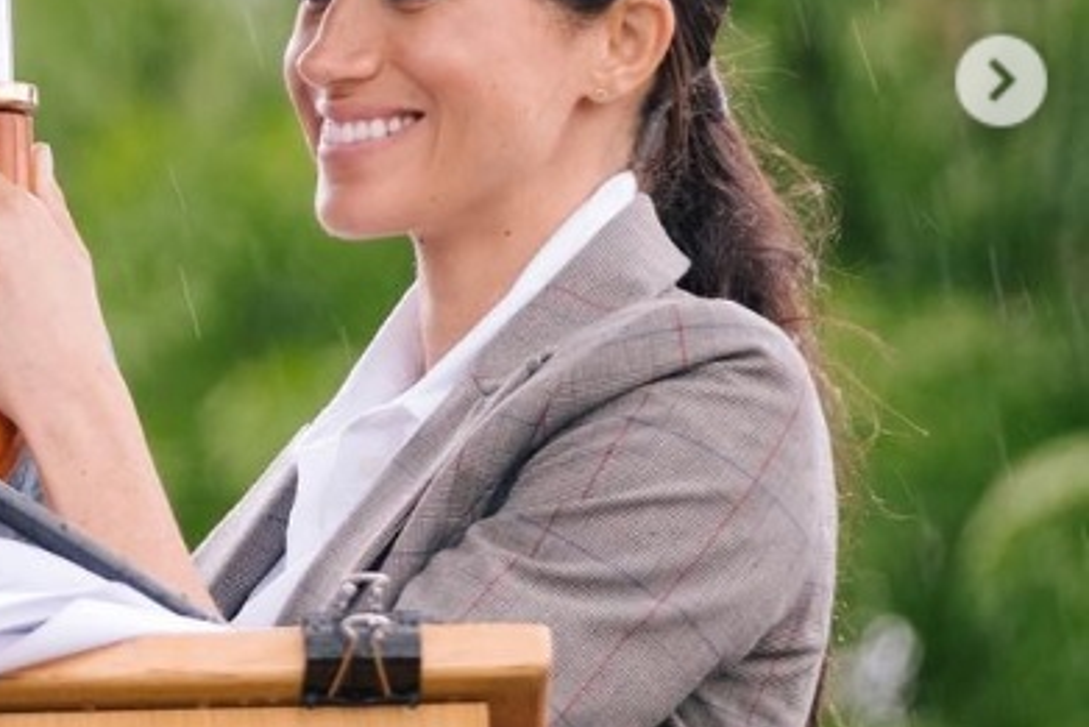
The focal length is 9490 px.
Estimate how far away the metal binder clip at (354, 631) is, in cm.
581.2
